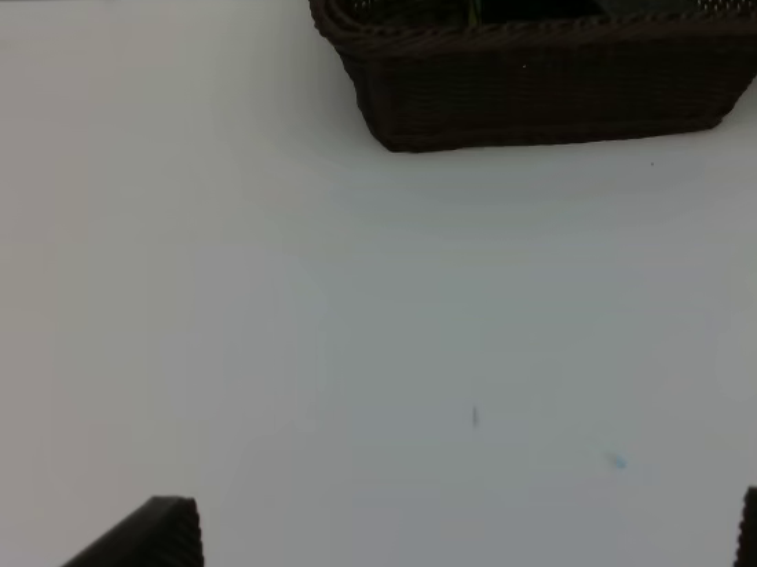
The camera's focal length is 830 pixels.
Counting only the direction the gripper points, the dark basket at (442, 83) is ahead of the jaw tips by 39 cm.
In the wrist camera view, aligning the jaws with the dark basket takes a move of 0 cm left and 1 cm up.
